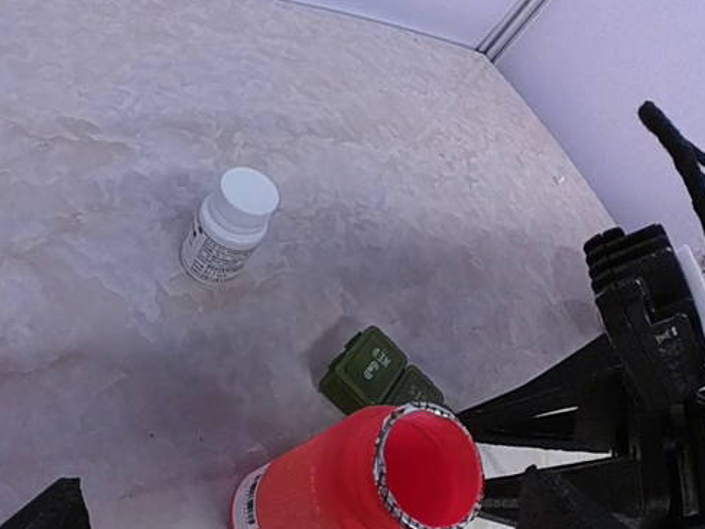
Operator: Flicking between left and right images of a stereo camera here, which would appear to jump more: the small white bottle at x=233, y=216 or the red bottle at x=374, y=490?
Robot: The red bottle.
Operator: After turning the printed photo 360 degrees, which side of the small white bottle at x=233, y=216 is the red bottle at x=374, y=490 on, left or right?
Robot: Right.
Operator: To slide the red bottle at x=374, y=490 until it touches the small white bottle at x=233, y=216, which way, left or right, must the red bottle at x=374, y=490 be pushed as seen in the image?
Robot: Left.
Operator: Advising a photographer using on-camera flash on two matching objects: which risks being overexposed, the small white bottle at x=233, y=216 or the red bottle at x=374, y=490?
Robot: The red bottle.
